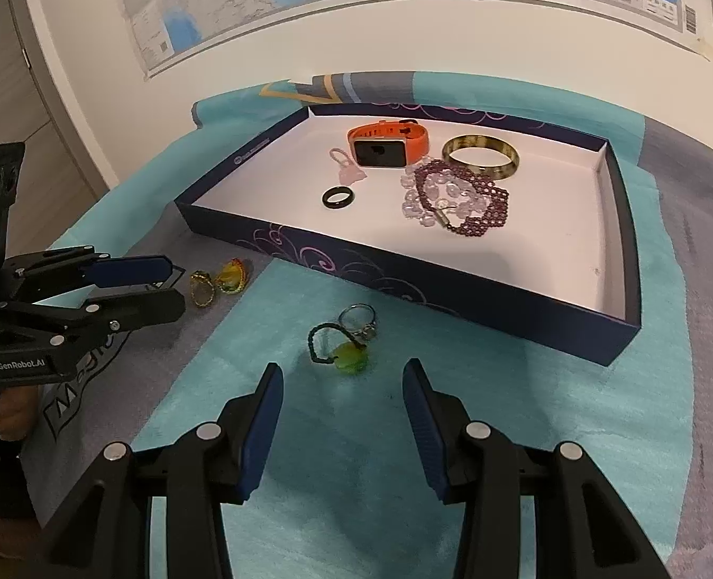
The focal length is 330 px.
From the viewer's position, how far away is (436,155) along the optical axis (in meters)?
0.239

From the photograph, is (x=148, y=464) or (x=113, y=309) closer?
(x=148, y=464)

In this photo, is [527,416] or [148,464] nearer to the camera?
[148,464]

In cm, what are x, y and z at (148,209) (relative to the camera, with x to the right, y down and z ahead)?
(-22.8, -9.0, 29.8)

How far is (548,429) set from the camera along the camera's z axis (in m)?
0.104

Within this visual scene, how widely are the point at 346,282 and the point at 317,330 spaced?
3.2 centimetres

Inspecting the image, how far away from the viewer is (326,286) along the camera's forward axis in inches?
6.87

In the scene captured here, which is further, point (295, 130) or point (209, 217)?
point (295, 130)

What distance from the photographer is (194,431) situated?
0.072 m

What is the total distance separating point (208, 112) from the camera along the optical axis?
0.479m

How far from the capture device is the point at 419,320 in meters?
0.150

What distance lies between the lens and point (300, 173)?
0.262 meters

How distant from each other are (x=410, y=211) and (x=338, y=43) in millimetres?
288

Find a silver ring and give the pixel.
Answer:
(359, 320)

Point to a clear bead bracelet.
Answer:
[419,208]

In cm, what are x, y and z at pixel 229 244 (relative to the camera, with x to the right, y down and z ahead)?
(-9.0, -3.3, 21.8)

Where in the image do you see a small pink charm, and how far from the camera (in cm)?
(348, 168), 24.9 cm

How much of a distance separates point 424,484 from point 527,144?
0.254 m

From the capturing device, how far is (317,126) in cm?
31.8

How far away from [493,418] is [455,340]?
0.130 ft
